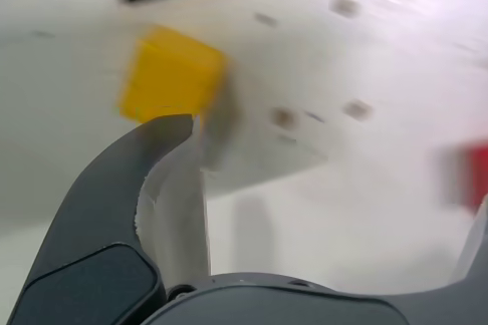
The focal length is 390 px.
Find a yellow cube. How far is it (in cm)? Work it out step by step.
Pixel: (176, 75)
Opposite edges: (132, 67), (214, 95)
Span in the image = √((214 − 132)² + (95 − 67)²) = 87 px
Actual span ≈ 4.1 cm
Depth = focal length × actual span / span in the image = 390 × 4.1 / 87 = 18.4 cm
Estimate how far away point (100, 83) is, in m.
0.23
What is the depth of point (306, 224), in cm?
25.5
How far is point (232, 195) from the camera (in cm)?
25.4
